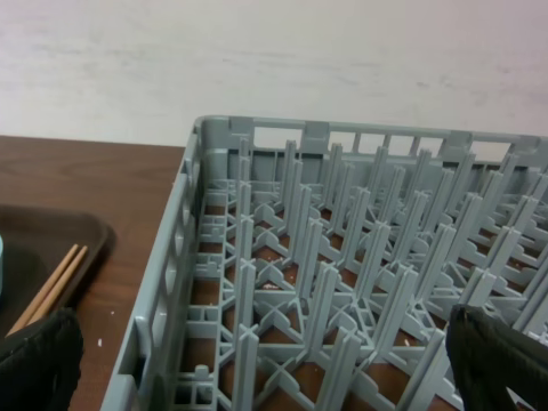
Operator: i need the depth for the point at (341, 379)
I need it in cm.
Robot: ~23 centimeters
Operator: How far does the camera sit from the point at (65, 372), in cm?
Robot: ~9 centimeters
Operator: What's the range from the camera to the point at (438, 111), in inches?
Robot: ~23 inches
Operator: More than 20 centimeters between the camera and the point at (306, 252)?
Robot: yep
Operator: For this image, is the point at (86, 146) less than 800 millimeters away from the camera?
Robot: yep
